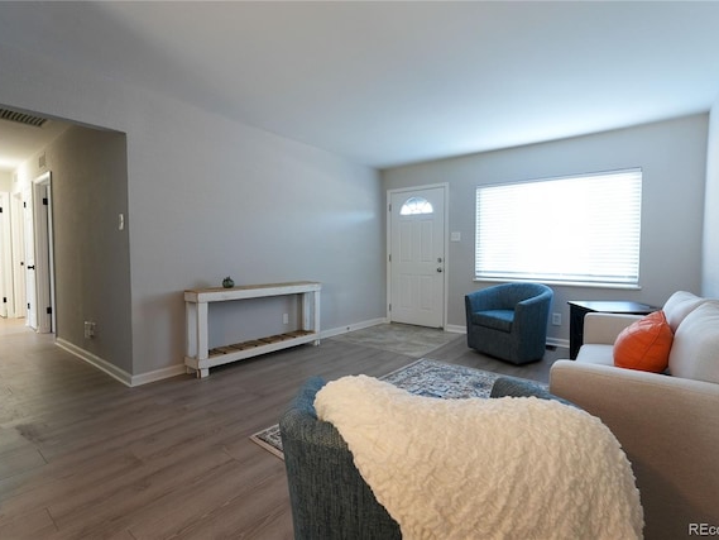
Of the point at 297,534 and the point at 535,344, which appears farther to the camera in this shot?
the point at 535,344

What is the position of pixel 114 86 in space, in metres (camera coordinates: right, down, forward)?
(-1.95, -1.46, 2.82)

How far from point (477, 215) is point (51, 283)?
5.65 metres

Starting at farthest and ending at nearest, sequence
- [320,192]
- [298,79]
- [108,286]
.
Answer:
[320,192] → [108,286] → [298,79]

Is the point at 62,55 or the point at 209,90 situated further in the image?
the point at 209,90

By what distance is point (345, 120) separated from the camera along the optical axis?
3.57m

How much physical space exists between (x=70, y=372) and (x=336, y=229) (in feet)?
10.6

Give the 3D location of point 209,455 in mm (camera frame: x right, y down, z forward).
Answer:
(-842, 1044, 1976)

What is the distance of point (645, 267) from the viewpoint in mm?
3602

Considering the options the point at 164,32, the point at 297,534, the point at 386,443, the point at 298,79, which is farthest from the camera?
the point at 298,79

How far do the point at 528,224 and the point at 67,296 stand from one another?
18.0 feet

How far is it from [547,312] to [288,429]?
3523 millimetres

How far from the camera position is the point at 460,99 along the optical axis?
303 cm

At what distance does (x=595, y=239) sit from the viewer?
390 centimetres

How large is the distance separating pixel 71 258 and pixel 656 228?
6217 mm

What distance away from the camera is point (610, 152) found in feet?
12.3

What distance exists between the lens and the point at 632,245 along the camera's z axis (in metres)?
3.69

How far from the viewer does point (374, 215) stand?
5.54 metres

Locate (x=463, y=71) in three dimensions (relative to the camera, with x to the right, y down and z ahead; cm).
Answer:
(77, -147, 258)

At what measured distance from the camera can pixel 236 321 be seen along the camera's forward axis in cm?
375

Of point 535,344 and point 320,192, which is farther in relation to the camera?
point 320,192

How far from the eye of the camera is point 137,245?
297cm

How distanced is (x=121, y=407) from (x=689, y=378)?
3.29 meters
